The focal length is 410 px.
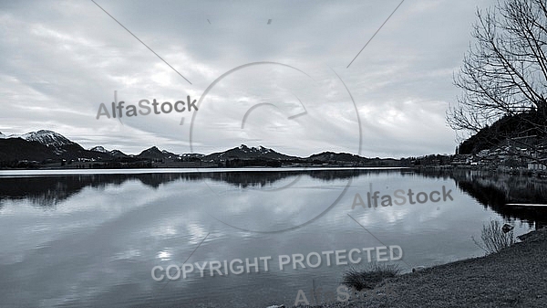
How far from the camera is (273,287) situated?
14164 mm

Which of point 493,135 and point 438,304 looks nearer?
point 438,304

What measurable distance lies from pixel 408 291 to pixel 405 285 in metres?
1.12

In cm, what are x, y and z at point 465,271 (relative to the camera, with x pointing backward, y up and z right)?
(-1224, -353, 576)

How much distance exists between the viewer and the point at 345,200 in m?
51.6

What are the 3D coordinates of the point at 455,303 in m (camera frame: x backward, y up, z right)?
(-8.38, -3.07, 3.74)

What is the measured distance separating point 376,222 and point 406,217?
451 centimetres

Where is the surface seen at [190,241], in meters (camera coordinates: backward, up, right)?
(-25.12, -5.40, -5.09)

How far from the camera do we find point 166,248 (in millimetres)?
22609

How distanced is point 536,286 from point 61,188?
7541 centimetres

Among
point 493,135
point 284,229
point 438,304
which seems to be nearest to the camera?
point 438,304

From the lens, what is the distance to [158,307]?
12695mm

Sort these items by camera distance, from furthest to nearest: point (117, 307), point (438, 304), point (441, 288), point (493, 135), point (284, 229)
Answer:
point (284, 229) > point (493, 135) > point (117, 307) > point (441, 288) > point (438, 304)

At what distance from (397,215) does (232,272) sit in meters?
23.3

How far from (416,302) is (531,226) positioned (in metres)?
24.9

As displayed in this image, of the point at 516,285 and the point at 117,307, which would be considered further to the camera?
the point at 117,307

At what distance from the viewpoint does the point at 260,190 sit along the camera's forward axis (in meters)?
56.3

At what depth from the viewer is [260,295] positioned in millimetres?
13359

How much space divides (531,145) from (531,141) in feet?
9.41

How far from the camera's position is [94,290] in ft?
48.7

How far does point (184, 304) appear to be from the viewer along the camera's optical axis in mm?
12828

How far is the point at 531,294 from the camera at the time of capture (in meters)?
8.33
